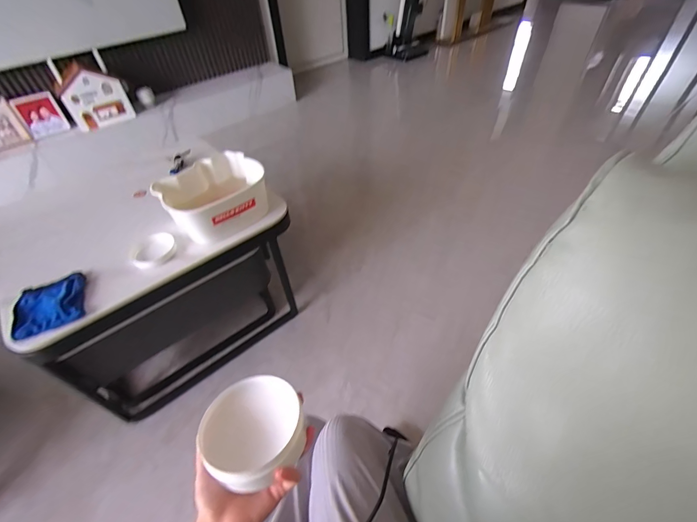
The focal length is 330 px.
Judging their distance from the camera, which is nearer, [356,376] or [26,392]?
[356,376]

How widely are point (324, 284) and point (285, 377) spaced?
1.298 feet

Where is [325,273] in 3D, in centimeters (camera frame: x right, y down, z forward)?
(-9.4, 5.3, 132.6)

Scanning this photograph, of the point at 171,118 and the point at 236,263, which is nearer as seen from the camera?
the point at 236,263

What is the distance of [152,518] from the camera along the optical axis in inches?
30.57

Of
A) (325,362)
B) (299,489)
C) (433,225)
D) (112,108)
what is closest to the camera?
(299,489)

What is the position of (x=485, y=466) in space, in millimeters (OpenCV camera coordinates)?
(140, 212, 339)

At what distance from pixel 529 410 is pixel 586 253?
6.04 inches

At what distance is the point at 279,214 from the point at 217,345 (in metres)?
0.508

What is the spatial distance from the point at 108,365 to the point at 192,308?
0.240m

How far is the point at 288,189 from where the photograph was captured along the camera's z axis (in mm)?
2115

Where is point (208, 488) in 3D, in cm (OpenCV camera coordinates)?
(-13.3, 21.6, 30.7)

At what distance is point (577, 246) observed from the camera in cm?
27.0

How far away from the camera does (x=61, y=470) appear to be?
865mm

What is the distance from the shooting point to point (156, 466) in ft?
2.771

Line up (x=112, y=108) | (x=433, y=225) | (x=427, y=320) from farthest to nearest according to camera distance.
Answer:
(x=112, y=108)
(x=433, y=225)
(x=427, y=320)

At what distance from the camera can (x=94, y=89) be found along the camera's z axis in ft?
6.633

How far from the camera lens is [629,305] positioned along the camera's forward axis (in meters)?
0.248

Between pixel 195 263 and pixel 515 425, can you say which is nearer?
pixel 515 425

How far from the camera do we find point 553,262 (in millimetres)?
283

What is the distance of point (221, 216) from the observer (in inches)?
32.58

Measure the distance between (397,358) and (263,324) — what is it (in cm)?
47.1

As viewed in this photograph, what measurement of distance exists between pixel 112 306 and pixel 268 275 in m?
0.438
